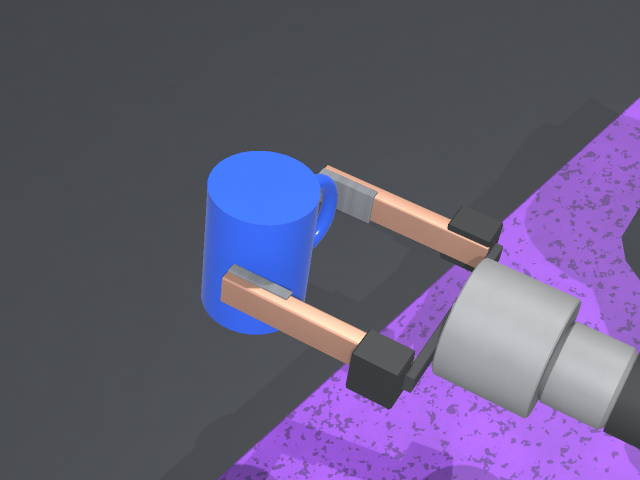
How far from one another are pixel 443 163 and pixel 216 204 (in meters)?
1.202

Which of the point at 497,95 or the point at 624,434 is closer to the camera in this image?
the point at 624,434

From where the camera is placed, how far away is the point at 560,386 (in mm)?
616

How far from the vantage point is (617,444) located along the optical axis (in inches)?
30.13

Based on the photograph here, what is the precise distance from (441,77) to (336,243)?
379mm

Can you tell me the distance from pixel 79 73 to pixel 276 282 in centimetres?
147.4

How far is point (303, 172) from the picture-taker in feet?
2.181

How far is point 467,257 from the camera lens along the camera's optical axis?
0.699 m

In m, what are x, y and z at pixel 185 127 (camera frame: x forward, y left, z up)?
(1.926, 0.228, 0.191)

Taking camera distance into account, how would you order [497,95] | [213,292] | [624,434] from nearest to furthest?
[624,434] < [213,292] < [497,95]

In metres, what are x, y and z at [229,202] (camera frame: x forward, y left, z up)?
(0.638, 0.051, 0.021)

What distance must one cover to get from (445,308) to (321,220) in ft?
0.544

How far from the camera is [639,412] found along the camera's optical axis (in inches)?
23.72

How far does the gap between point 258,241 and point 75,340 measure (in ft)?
3.665

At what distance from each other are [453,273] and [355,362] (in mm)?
271

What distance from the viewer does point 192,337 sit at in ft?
5.477

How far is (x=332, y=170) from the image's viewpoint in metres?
0.725

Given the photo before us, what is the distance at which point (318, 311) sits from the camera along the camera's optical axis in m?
0.633

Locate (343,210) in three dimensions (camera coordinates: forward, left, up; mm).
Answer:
(727, -15, 19)

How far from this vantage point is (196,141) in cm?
190.4

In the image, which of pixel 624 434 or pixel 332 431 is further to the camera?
pixel 332 431

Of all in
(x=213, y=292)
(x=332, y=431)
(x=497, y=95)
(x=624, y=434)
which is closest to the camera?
(x=624, y=434)
